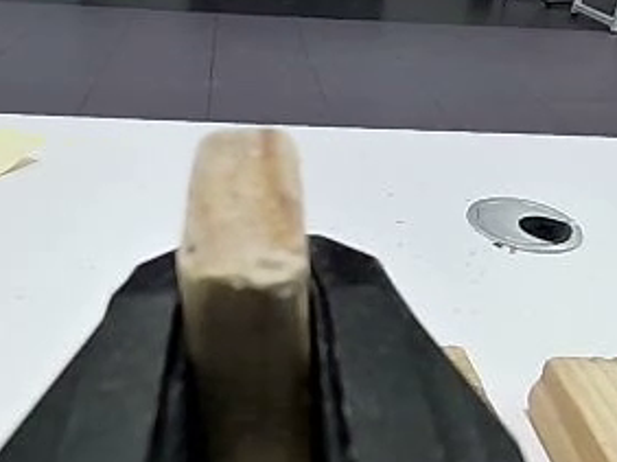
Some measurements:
Camera-wise, the spot at [86, 355] or the spot at [565, 399], which is closer?
Answer: spot at [86, 355]
What is the distance between the camera and the spot at [257, 189]? Answer in cm.
Answer: 6.8
Between the spot at [147, 272] and the spot at [554, 171], which is further from where the shot was taken?
Answer: spot at [554, 171]
I'd like to know the distance between the spot at [554, 171] and the spot at [42, 136]. Answer in cm.
Answer: 31.6
distance the spot at [86, 355] and the spot at [147, 272]
Answer in cm.
Answer: 1.4
Determine whether the spot at [283, 336] is positioned at a distance of less than 10cm from the camera. Yes or no?
Answer: Yes.
